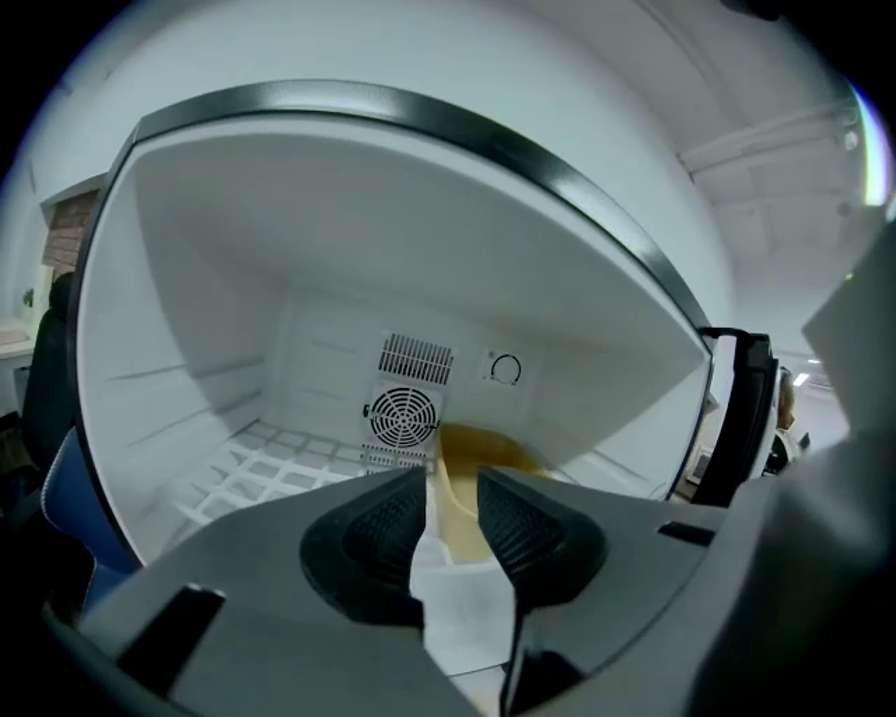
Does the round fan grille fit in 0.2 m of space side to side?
Yes
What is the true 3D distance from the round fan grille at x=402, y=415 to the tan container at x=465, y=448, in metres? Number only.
0.100
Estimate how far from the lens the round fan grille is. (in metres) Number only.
0.257
